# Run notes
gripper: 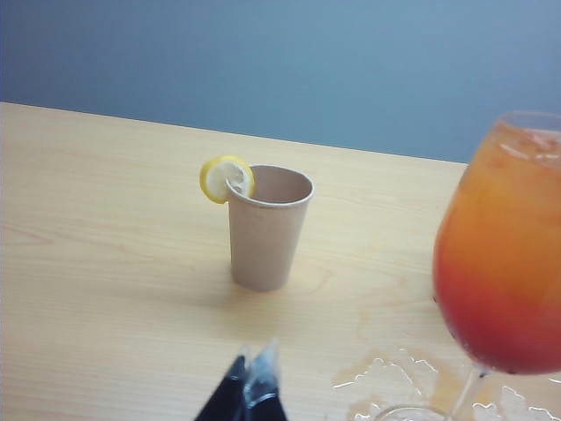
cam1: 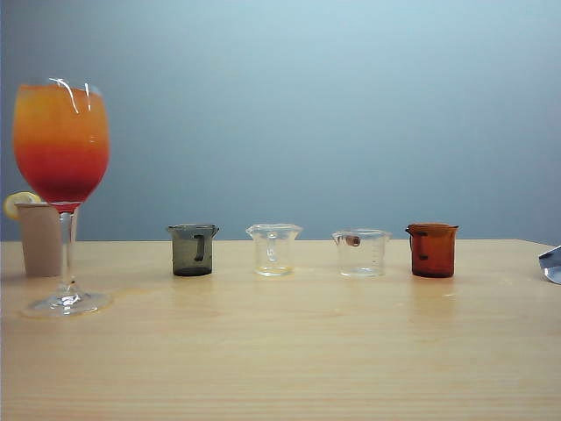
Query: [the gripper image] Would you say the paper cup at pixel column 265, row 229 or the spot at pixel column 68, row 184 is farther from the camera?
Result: spot at pixel column 68, row 184
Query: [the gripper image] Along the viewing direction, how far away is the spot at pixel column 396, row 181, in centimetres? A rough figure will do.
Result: 61
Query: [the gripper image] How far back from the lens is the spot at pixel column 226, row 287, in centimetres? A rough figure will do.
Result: 35
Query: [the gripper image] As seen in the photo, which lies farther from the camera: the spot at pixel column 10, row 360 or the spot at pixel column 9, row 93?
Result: spot at pixel column 9, row 93
